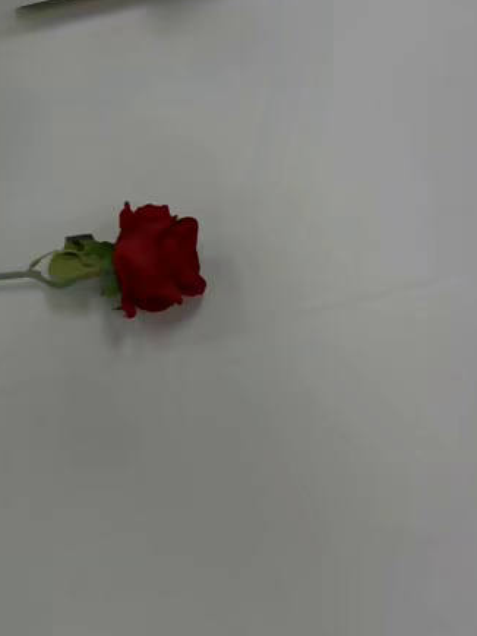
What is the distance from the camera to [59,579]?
1.195 feet

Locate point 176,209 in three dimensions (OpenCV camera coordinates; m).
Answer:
(-0.055, -0.094, 0.515)

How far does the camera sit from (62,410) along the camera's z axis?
42.6cm

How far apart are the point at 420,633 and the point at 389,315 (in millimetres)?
223

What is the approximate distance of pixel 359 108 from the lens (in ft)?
1.840

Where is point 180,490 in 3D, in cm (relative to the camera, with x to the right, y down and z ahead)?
(-4.0, 12.0, 39.0)

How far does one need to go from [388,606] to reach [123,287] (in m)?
0.281

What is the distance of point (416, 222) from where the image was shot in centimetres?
49.0

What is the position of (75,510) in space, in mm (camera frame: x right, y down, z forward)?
(-114, 135, 387)

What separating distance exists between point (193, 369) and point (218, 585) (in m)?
0.157

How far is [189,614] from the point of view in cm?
34.9

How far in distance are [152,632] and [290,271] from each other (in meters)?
0.286

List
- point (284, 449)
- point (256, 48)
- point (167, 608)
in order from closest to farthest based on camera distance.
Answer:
point (167, 608) → point (284, 449) → point (256, 48)

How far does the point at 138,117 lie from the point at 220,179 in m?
0.119

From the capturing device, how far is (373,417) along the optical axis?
407 millimetres

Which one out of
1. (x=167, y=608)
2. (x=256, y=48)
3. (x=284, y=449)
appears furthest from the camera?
(x=256, y=48)

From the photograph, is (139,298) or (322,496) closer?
(322,496)

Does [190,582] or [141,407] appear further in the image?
[141,407]

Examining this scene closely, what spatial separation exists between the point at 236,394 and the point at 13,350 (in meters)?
0.185

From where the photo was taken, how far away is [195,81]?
598 millimetres

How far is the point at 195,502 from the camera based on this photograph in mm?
385

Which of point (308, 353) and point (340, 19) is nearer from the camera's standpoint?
point (308, 353)

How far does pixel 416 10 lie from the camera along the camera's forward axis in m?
0.625
